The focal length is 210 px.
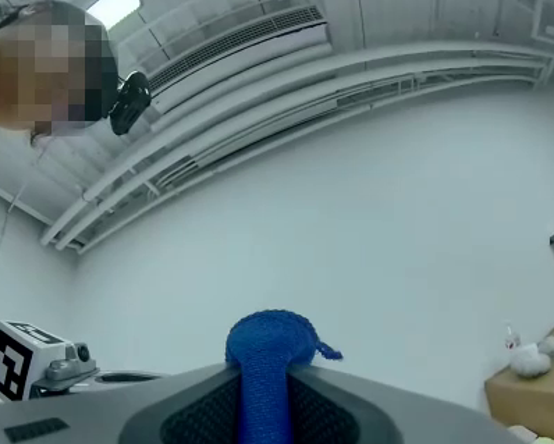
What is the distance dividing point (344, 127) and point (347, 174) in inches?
21.38

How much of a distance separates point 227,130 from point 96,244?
1972mm

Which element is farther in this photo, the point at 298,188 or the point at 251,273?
the point at 298,188

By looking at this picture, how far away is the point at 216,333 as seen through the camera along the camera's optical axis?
104.8 centimetres

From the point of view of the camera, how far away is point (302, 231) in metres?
1.244

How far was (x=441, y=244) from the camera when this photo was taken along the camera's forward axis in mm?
963

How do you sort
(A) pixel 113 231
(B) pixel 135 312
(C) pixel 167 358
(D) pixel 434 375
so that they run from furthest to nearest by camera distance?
(A) pixel 113 231, (B) pixel 135 312, (C) pixel 167 358, (D) pixel 434 375

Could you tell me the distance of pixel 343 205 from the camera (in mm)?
1267

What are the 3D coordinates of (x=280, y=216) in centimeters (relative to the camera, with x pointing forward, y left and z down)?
(135.2, -2.2, -3.7)

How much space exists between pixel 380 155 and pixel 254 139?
3.225 ft

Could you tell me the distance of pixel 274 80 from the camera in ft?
4.313

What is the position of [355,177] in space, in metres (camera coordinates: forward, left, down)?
(1.355, -0.513, -0.301)

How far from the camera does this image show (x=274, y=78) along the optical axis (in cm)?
131.2

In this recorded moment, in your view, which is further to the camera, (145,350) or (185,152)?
(185,152)

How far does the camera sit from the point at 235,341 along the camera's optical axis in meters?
0.095

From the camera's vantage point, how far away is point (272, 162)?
1655mm

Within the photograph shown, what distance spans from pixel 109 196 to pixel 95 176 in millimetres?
439

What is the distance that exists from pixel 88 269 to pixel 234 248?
6.164 ft

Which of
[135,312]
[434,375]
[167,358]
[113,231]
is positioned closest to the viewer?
[434,375]

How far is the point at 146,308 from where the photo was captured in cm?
128.4

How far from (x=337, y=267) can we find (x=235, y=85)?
135.2cm

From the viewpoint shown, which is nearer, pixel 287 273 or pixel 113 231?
pixel 287 273

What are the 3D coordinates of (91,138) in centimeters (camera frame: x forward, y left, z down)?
(144.4, 159.2, -80.7)
